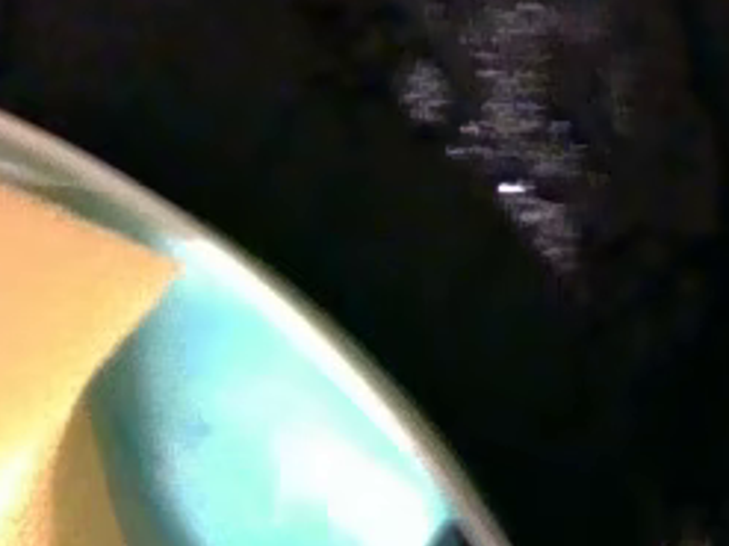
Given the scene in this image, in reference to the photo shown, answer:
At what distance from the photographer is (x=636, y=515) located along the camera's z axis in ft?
0.31

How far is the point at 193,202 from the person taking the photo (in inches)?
4.26

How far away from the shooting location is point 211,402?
0.363ft

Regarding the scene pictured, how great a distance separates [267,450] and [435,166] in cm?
3.7

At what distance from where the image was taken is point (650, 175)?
3.37 inches

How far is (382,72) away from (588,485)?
0.152ft

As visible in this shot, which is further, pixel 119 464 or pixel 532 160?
pixel 119 464

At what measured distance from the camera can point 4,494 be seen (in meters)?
0.10

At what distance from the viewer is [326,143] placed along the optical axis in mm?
100

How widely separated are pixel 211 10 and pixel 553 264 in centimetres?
4.4

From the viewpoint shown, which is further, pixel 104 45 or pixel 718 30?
pixel 104 45

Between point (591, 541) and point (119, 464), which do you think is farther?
point (119, 464)

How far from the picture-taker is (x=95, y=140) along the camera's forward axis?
112mm

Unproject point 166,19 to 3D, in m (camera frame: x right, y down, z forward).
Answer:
(-0.020, -0.027, 0.105)

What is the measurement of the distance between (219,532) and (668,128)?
2.71 inches

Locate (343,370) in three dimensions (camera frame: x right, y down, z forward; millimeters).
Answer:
(-2, 10, 101)

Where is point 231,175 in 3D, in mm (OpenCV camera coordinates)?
(-13, -10, 106)

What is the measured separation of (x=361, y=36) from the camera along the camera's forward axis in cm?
9.6

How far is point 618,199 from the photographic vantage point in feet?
0.29
